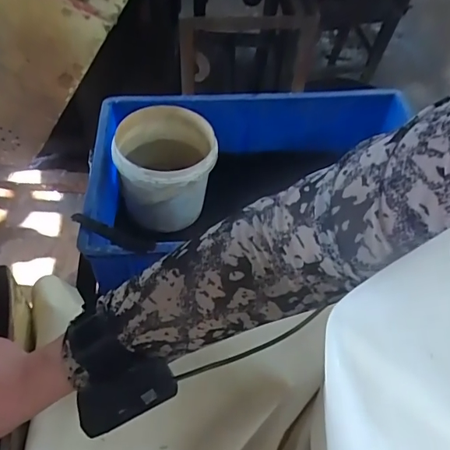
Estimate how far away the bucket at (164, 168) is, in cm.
75.7
